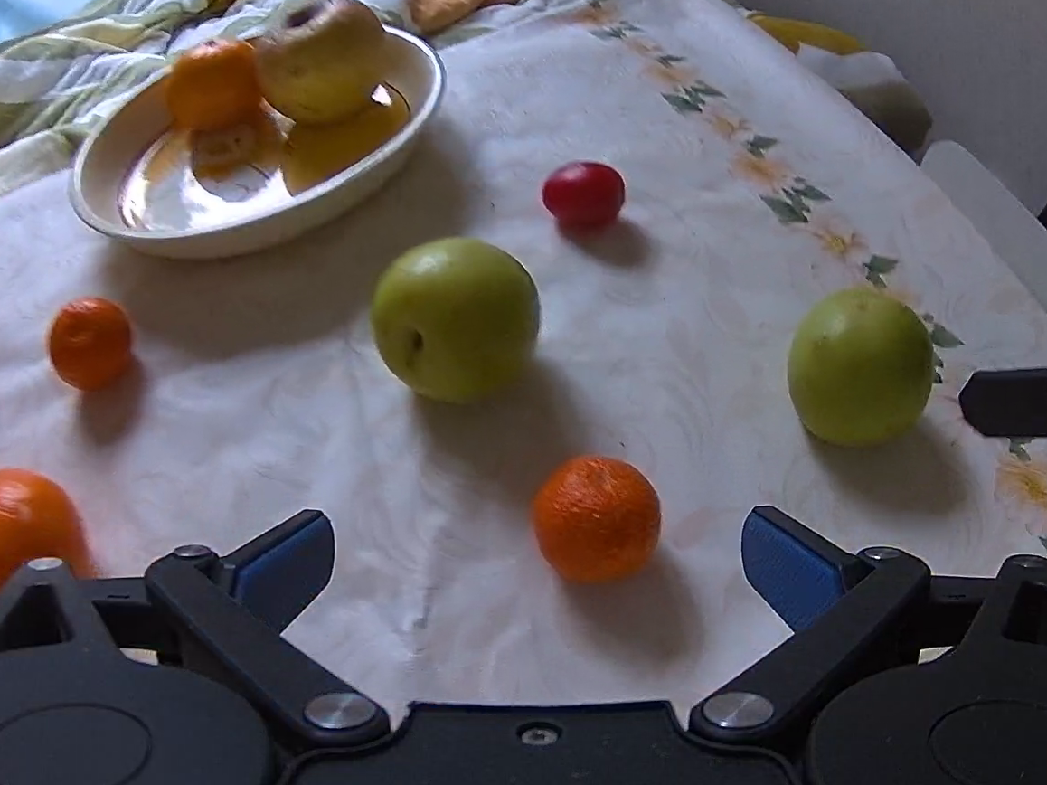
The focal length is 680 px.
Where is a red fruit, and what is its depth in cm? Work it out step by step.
Pixel: (582, 194)
Opposite edges: (542, 194), (624, 194)
Span in the image = 624 − 542 = 82 px
Real span ≈ 3.4 cm
Distance = focal length × real span ÷ span in the image = 680 × 3.4 ÷ 82 = 28.2 cm
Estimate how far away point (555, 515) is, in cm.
17.8
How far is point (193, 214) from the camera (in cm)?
28.7
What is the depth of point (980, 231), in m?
0.269
